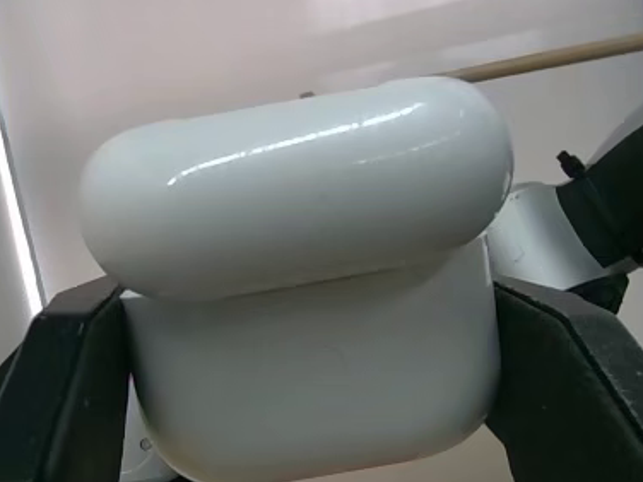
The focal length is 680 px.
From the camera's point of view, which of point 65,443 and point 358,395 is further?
point 358,395

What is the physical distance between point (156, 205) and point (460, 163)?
0.03 meters

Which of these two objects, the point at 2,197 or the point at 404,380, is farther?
the point at 2,197

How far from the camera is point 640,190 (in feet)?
0.98

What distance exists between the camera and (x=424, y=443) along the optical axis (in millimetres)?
92

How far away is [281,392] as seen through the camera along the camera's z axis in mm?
88

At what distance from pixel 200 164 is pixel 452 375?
1.68 inches

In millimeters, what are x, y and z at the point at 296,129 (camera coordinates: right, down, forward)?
(-3, -13, 77)

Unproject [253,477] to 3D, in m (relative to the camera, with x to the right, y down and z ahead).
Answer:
(-0.009, 0.033, 0.091)

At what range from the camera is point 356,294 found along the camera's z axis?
0.285 feet

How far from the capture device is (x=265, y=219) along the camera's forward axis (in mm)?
74

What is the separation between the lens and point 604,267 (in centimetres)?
31.0

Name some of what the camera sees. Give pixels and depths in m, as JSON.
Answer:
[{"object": "case", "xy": [291, 192], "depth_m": 0.074}]

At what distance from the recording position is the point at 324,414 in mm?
89

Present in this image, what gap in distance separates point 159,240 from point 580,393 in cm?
4.8

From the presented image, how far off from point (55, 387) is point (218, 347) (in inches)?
0.95

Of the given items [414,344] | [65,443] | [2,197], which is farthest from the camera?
[2,197]

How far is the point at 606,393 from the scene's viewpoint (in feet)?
0.23
